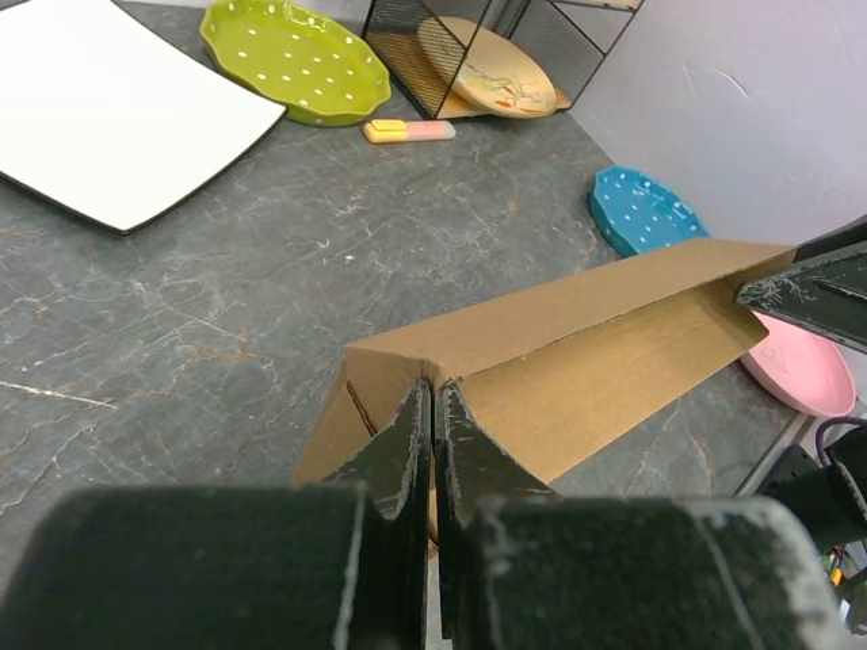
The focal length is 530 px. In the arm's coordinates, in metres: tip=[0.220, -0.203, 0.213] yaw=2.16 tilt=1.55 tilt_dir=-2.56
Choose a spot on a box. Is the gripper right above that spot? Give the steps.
Box: pixel (564, 362)
Going straight down, the gripper lands at: (434, 393)
Gap right in the picture ≈ 0.072 m
Gap up in the picture ≈ 0.050 m
Picture right, in the arm's axes = (cos(yaw), sin(yaw)) = (cos(2.16), sin(2.16)) = (-0.556, 0.831)
Picture up, in the arm's axes = (-sin(yaw), cos(yaw)) = (-0.831, -0.556)
Move = gap right × picture right + gap up × picture up = 0.072 × (-0.556, 0.831) + 0.050 × (-0.831, -0.556) = (-0.082, 0.032) m
Target = tip + move = (0.220, -0.203) + (-0.082, 0.032) = (0.138, -0.171) m
Distance to move = √((-0.082)² + 0.032²) = 0.088 m
Lined up (within 0.02 m)? 0.088 ≥ 0.02, so no
